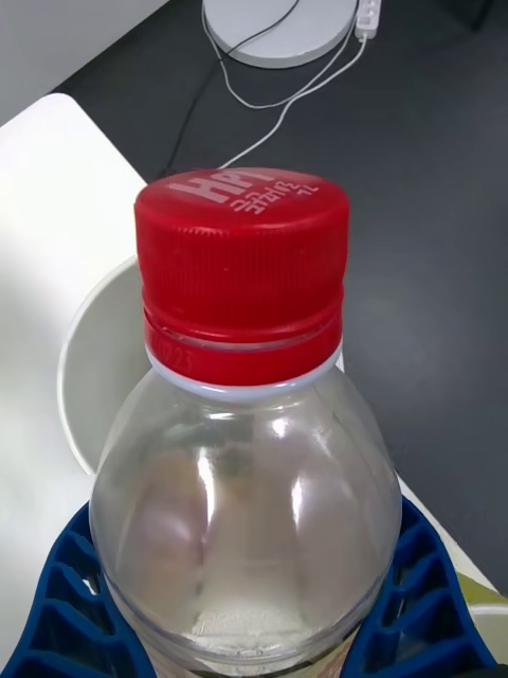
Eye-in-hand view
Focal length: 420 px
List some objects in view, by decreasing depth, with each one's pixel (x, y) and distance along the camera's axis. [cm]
- white round base: [313, 28]; 145.5 cm
- white power strip: [367, 19]; 144.7 cm
- white bowl: [103, 358]; 34.9 cm

